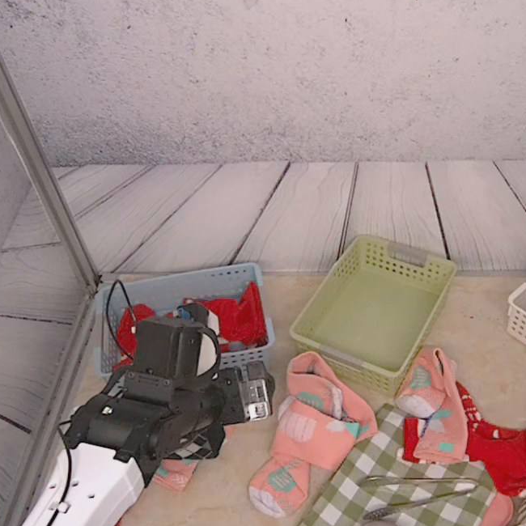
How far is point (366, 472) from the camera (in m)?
0.941
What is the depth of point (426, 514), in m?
0.907
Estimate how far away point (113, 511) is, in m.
0.503
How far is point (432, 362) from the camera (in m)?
1.017
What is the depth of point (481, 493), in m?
0.920
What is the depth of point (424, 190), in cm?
112.8
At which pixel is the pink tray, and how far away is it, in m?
(496, 522), 0.895 m
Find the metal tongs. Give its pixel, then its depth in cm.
(446, 487), 93.2 cm
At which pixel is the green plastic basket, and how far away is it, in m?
(371, 305), 1.196 m
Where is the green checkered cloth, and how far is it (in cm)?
(443, 504), 91.4 cm
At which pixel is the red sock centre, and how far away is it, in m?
(515, 464), 0.916 m
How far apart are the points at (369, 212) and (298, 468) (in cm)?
50.1
